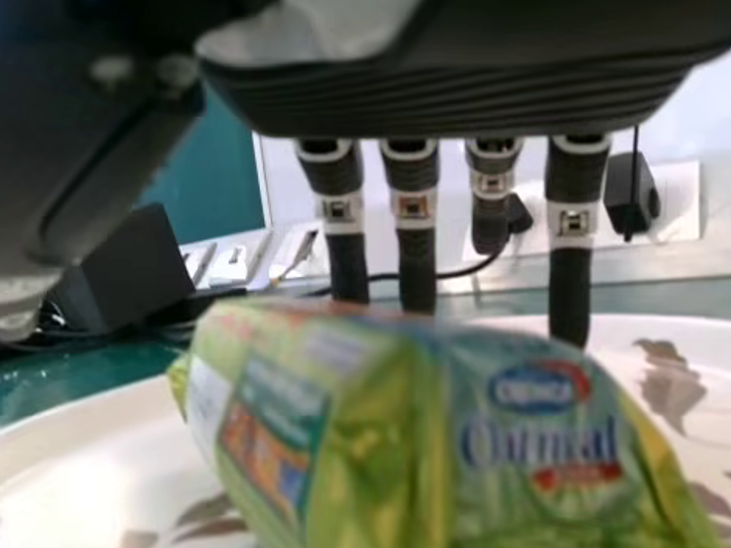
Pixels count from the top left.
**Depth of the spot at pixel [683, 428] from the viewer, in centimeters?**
The camera is 13.9 cm from the spot at pixel [683, 428].

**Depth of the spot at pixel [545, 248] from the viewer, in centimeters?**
The camera is 51.3 cm from the spot at pixel [545, 248].

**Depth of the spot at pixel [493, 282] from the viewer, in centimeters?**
The camera is 54.8 cm from the spot at pixel [493, 282].

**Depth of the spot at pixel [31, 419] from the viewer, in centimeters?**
The camera is 21.8 cm from the spot at pixel [31, 419].

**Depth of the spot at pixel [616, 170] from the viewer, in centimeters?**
The camera is 43.8 cm from the spot at pixel [616, 170].

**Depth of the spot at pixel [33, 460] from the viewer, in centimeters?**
The camera is 19.5 cm from the spot at pixel [33, 460].

